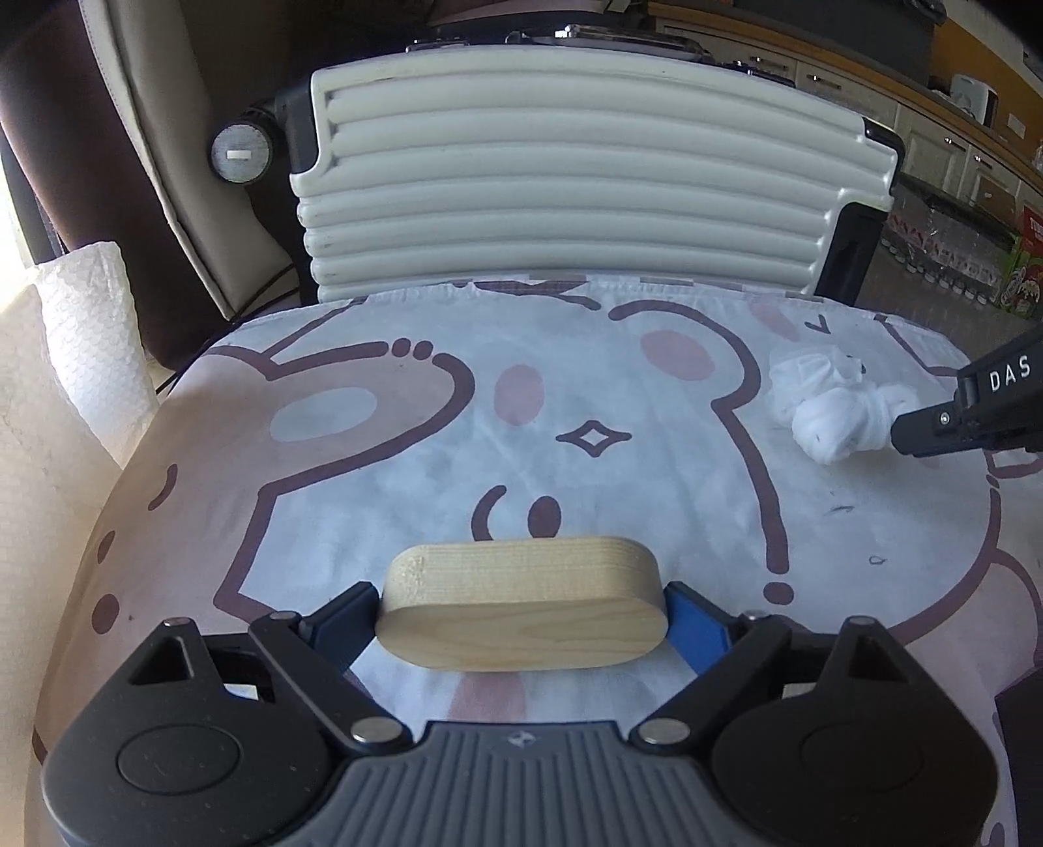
**Turning the image 90 degrees clockwise, in which half would the bear-print cloth @ column 334, row 436 land, bottom or top?**
Top

**If someone blew on the bear-print cloth @ column 334, row 436 from the side facing the middle of the photo, which way would it drift in the image, left or right?**
Left

